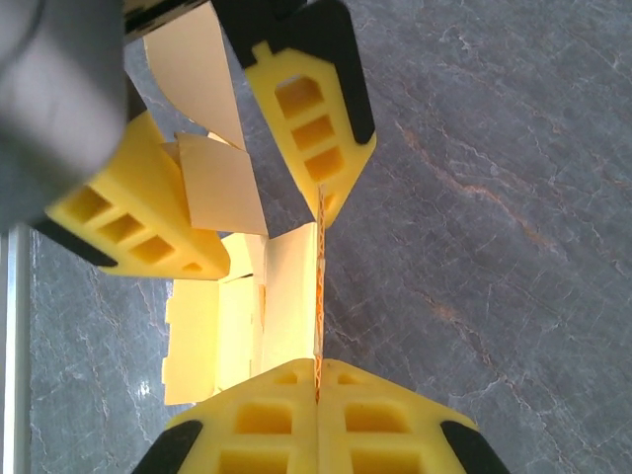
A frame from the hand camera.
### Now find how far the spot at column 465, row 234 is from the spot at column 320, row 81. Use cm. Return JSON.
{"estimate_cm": 26.9}

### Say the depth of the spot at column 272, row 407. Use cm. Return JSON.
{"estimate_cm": 7.2}

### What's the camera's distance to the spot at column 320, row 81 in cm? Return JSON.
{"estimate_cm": 9.2}

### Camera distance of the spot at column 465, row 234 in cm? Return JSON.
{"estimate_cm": 32.8}

